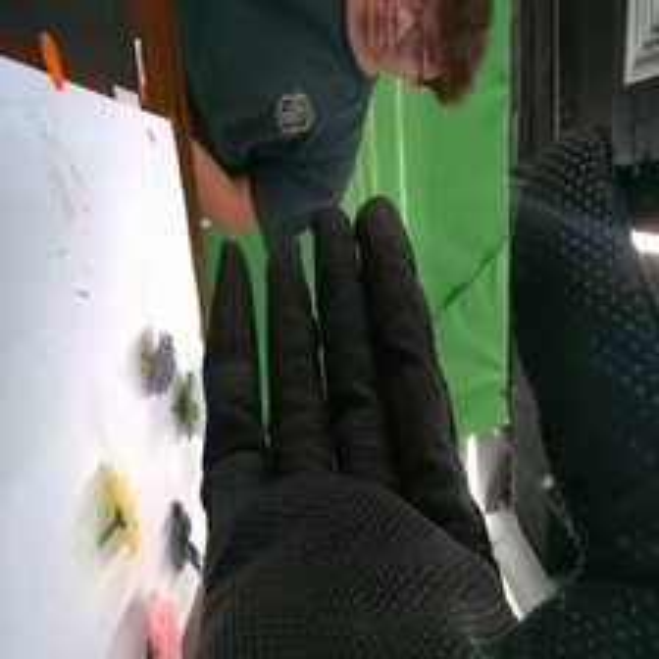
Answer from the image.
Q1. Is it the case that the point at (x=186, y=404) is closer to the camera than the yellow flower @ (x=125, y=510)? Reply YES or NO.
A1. NO

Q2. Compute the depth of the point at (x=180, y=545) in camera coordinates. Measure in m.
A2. 0.332 m

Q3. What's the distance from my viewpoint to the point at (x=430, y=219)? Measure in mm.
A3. 1370 mm

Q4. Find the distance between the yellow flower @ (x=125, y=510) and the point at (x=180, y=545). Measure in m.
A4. 0.112 m

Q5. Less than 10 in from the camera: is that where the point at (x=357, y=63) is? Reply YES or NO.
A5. NO

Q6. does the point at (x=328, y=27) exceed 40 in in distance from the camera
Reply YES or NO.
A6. NO

